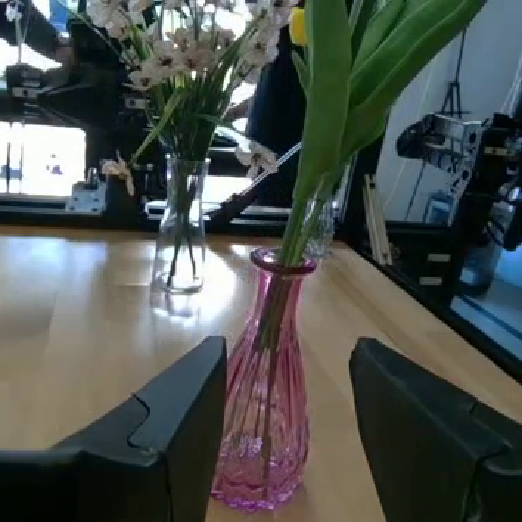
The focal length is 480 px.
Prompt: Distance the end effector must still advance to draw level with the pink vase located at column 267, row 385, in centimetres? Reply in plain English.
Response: Measured along the approach axis, the fingertips are short of the pink vase located at column 267, row 385 by 13.0 centimetres.

